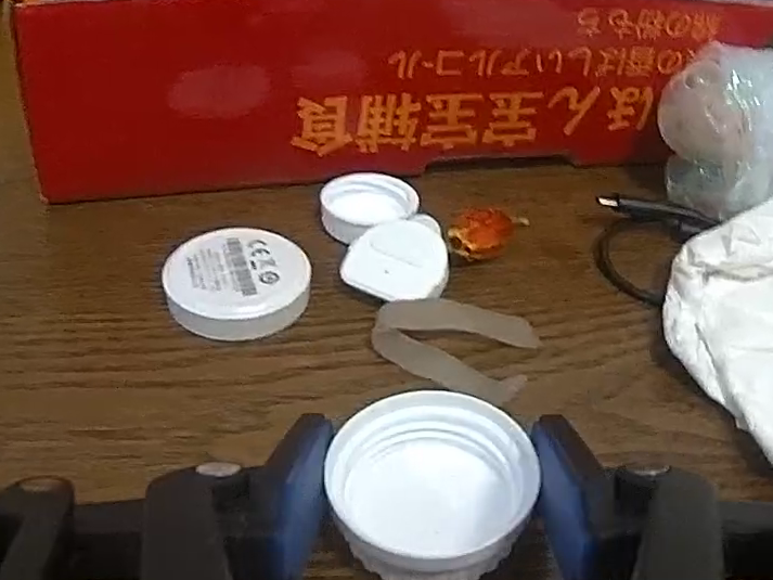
With fingers that open to 2 centimeters, is the round white lid seen at (x=232, y=286) narrow enough for the gripper to close around it? True or false?
false

Would getting the red box seen at (x=202, y=90) to the white cap seen at (x=430, y=477) involve moving it closer to the camera or farther from the camera?
closer

Direction check: does moving the white cap seen at (x=430, y=477) to the red box seen at (x=202, y=90) mean going left or right in the image?
left

In the picture, would the round white lid seen at (x=232, y=286) be moved right or left to get to the white cap seen at (x=430, y=477)?
right

Taking the white cap seen at (x=430, y=477) as the starting point, is the red box seen at (x=202, y=90) up or down in the frame?
up

Tell me if the round white lid seen at (x=232, y=286) is up or down from the red box seen at (x=202, y=90) in this photo.
down

